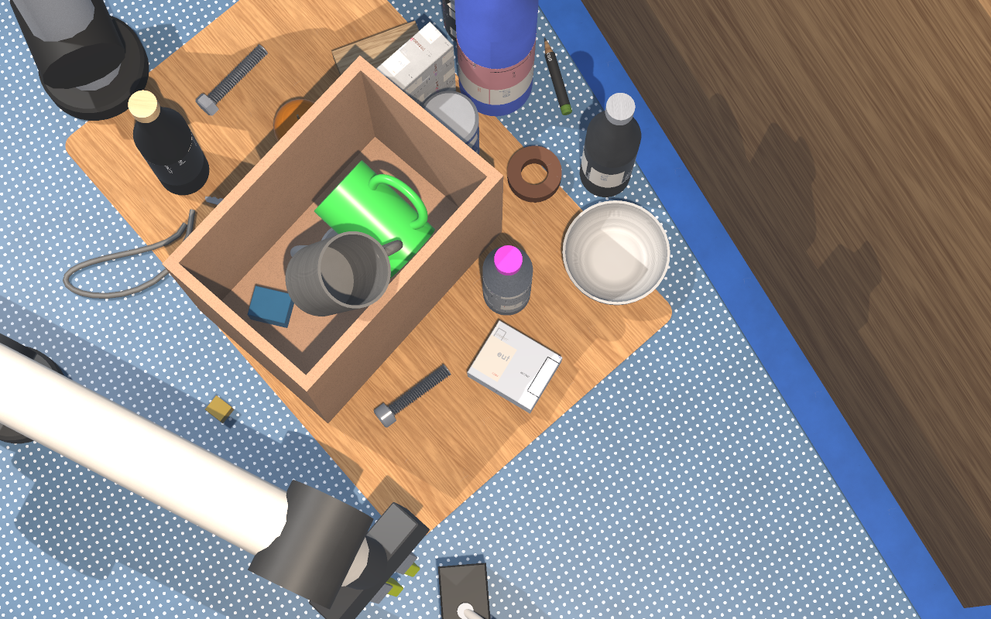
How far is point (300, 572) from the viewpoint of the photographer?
1.407 m

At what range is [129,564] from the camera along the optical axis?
1798 mm

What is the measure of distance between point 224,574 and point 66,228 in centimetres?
44.5

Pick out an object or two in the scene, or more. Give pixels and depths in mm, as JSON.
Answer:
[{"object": "mug", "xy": [378, 212], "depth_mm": 1704}, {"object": "block", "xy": [270, 306], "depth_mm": 1829}]

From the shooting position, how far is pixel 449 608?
172.0cm

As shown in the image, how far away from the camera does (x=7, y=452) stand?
1.825 meters

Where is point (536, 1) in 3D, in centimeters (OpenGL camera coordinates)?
(4.3, 32.3, -168.9)

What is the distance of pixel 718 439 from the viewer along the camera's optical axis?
6.006 feet

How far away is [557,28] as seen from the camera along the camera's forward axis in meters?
2.662

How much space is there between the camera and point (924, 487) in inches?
91.83

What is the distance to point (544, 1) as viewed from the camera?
2672 millimetres

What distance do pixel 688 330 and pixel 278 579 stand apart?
0.646 meters

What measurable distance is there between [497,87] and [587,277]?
9.51 inches

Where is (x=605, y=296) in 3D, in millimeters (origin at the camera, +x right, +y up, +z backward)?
(126, 15, -1849)

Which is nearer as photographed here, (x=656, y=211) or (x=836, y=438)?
(x=656, y=211)

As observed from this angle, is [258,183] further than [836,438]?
No

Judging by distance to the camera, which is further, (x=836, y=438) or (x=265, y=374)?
(x=836, y=438)

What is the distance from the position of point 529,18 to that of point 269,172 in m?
0.315
